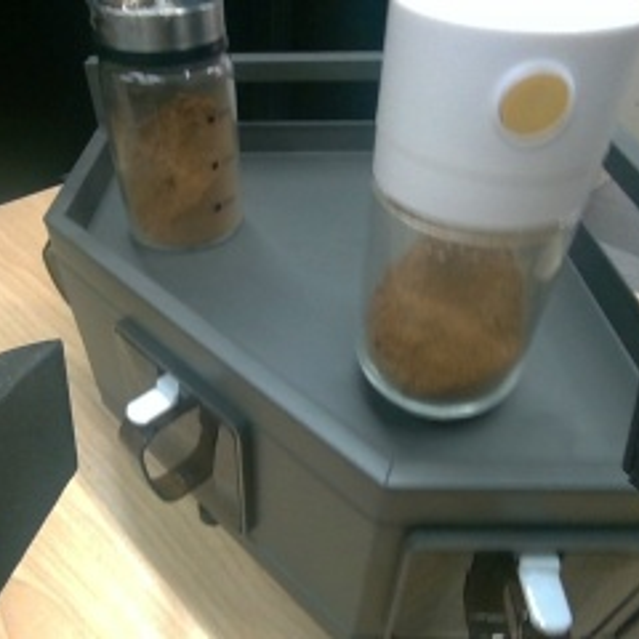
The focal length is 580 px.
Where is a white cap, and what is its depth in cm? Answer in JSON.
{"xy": [504, 73], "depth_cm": 12.2}
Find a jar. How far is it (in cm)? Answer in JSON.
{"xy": [166, 83], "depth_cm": 23.2}
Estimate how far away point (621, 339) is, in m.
0.233
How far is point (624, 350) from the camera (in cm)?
22.9
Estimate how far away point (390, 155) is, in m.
0.151
